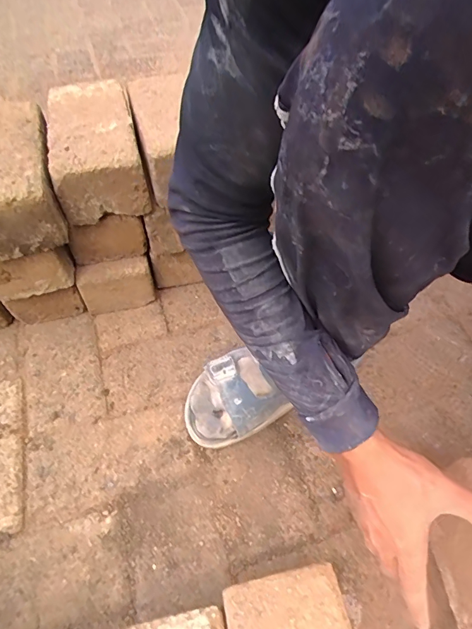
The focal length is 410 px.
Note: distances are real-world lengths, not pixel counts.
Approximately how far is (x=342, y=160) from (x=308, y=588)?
1.181ft

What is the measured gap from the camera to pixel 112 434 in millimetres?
526

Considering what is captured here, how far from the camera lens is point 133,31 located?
1268 millimetres

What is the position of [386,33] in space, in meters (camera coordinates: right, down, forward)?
(0.050, -0.093, 0.137)

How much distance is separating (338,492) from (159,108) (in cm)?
52.7

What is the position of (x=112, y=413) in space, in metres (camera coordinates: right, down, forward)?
(-0.164, 0.132, 0.545)

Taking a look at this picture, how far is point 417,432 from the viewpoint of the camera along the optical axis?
526mm

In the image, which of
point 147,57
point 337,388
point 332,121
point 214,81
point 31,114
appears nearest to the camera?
point 332,121

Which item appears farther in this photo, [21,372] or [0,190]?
[21,372]

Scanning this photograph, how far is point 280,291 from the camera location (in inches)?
12.69

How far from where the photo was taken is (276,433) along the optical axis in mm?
527

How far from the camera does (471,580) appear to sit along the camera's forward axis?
1.152ft

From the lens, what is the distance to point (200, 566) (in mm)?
439

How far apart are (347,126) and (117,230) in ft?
1.467

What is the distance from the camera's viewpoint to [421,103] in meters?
0.137

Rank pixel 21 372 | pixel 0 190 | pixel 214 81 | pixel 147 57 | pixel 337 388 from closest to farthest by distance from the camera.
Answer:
1. pixel 214 81
2. pixel 337 388
3. pixel 0 190
4. pixel 21 372
5. pixel 147 57

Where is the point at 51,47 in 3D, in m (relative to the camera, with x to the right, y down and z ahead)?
(-0.510, -0.739, 1.150)

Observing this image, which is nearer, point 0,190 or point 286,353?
point 286,353

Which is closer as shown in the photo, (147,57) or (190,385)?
(190,385)

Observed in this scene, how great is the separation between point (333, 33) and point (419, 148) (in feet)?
0.176

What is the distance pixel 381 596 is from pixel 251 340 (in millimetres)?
316

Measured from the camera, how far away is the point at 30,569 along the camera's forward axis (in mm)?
436

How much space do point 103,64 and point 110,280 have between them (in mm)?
850
